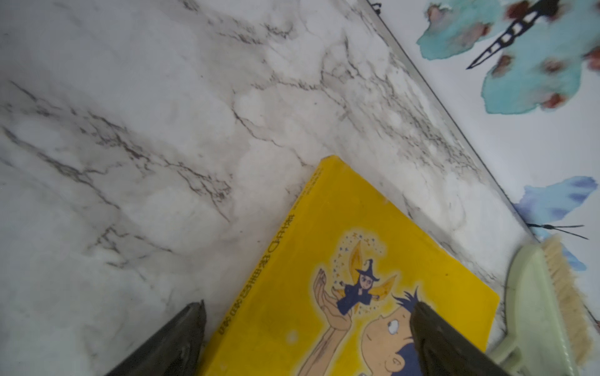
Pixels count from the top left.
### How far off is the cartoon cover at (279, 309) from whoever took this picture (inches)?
~4.2 in

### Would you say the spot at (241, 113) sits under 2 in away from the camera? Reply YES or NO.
NO

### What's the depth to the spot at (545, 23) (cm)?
~12.4 cm

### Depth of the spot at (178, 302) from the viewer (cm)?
~9.4 cm

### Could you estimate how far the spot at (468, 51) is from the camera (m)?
~0.152 m

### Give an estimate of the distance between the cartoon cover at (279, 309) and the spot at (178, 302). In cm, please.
~4.7 cm

